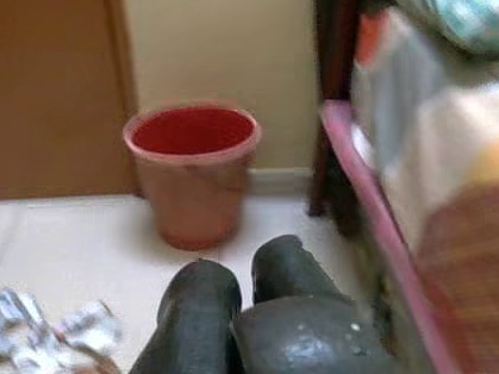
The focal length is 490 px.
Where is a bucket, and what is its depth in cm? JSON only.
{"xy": [192, 168], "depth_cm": 102.0}
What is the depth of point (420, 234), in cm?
64.9
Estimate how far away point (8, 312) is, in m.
1.043
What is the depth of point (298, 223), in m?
1.289
